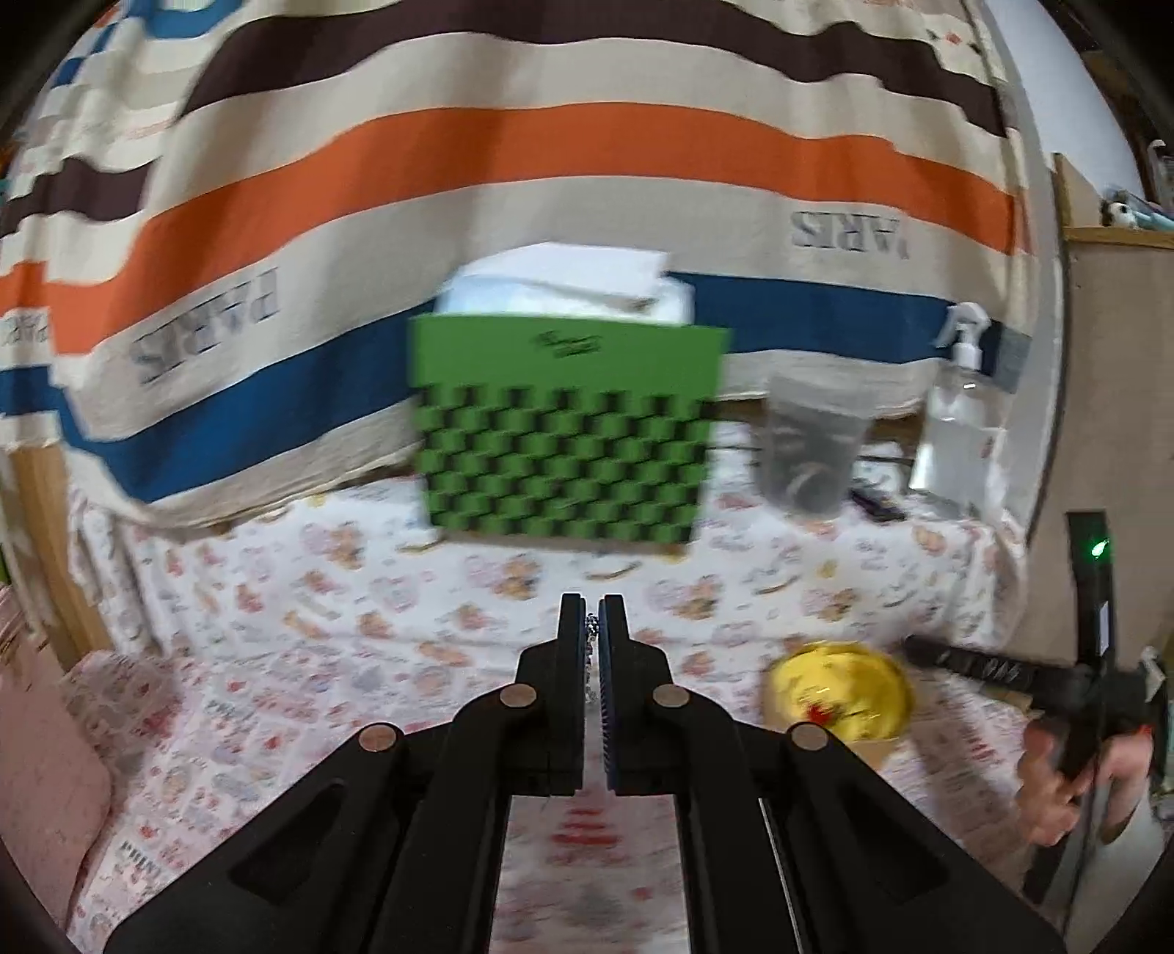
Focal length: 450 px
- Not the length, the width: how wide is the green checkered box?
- 169 mm
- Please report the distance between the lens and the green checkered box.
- 250 mm
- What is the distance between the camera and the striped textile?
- 219 mm
